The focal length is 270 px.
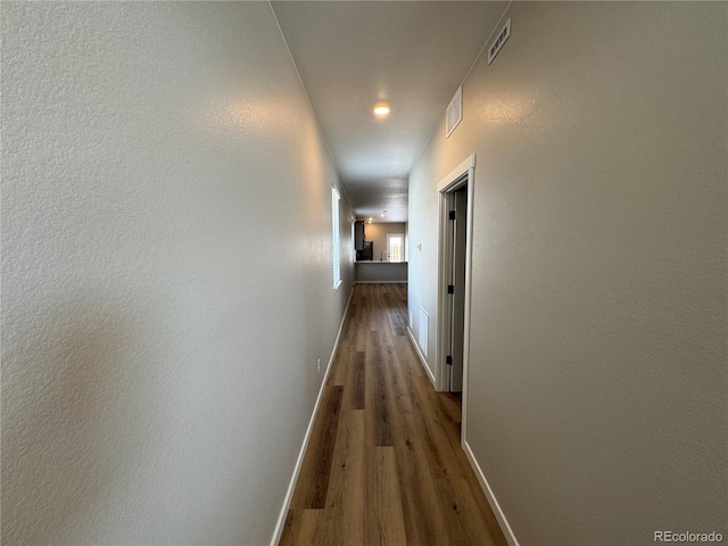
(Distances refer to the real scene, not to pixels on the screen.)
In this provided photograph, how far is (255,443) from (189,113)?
1.19 metres

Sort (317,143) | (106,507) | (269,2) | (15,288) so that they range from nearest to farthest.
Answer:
(15,288)
(106,507)
(269,2)
(317,143)

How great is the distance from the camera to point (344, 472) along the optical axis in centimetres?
180

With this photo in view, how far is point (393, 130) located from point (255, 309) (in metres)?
2.41

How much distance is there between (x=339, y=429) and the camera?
223 cm

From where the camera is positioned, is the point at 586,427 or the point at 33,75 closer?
the point at 33,75

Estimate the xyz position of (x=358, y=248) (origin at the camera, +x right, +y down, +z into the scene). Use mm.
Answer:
(-199, -950, 10586)

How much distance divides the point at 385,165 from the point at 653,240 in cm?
373

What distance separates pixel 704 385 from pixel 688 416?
3.6 inches

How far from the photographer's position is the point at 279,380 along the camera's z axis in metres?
1.43

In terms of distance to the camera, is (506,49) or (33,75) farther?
(506,49)

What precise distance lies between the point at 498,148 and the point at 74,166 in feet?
5.43

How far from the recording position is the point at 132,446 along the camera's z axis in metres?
0.54

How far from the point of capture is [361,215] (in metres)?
10.5

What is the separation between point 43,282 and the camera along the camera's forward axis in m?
0.40

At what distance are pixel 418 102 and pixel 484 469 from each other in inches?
105

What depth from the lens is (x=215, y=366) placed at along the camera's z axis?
833 millimetres

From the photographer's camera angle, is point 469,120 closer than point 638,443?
No

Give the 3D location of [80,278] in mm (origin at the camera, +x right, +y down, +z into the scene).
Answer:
(-463, 8, 444)

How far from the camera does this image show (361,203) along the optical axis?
24.9ft

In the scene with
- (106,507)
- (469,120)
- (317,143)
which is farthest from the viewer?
(317,143)

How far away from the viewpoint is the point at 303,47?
157 cm

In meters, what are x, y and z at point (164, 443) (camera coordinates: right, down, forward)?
(-0.46, 0.39, 0.63)
